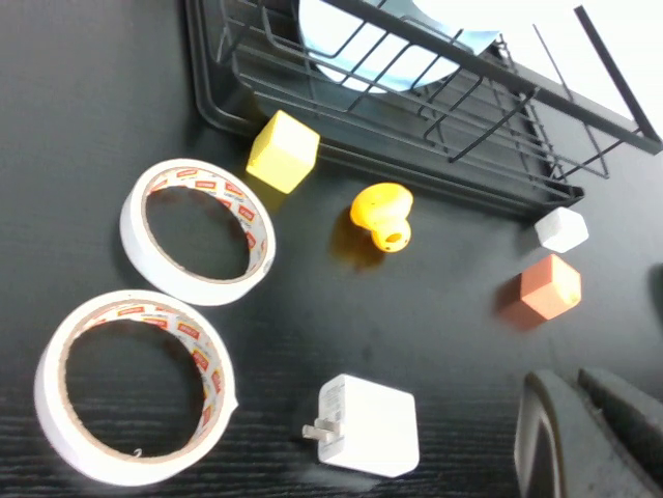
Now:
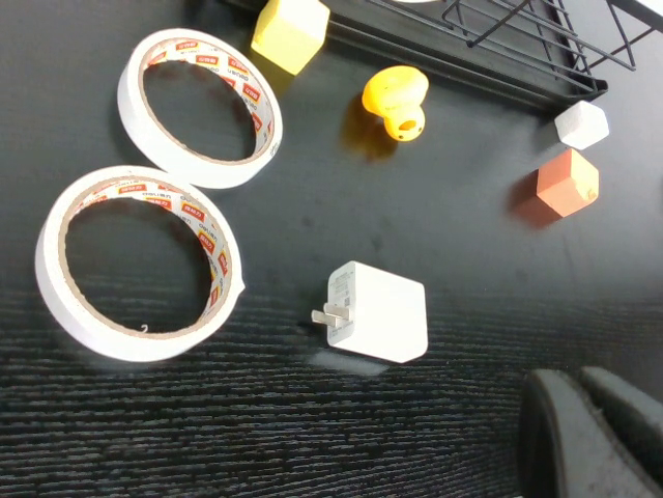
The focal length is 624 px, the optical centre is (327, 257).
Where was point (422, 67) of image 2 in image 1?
[406, 182]
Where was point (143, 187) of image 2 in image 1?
[141, 309]
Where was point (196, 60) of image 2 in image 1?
[195, 185]
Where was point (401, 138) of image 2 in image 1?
[388, 249]
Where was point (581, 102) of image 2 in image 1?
[559, 208]
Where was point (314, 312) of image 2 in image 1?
[305, 427]
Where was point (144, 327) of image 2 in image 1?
[138, 451]
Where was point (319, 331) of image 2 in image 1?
[310, 446]
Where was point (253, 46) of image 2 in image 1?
[248, 169]
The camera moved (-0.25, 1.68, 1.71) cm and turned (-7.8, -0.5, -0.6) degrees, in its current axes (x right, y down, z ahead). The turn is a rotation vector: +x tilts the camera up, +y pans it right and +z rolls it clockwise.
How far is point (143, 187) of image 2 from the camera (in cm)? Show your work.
In image 1: (141, 309)
Lens distortion: small
Without the rotation = (141, 309) rotated by (7.8, 0.5, 0.6) degrees = (147, 222)
Parallax in y = 222 - 187 = 35 px
Pixels from centre = 222 - 257 = -35 px
Depth = (focal length × move down - pixels from centre × move ahead) / parallax = (624 × 1.68 - (-35) × 1.71) / 35 = (1048.32 - (-59.85)) / 35 = 1108.17 / 35 = 31.7 cm
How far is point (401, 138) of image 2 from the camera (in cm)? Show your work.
In image 1: (388, 249)
Lens distortion: small
Without the rotation = (388, 249) rotated by (7.8, 0.5, 0.6) degrees = (395, 164)
Parallax in y = 164 - 138 = 26 px
Pixels from centre = 164 - 257 = -93 px
Depth = (focal length × move down - pixels from centre × move ahead) / parallax = (624 × 1.68 - (-93) × 1.71) / 26 = (1048.32 - (-159.03)) / 26 = 1207.35 / 26 = 46.4 cm
